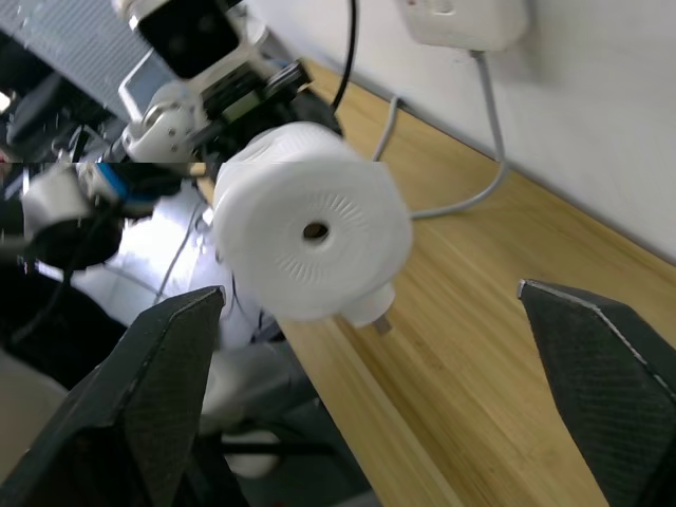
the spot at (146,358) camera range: 66 mm
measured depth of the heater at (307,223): 126 mm
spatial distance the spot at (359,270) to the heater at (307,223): 24 mm
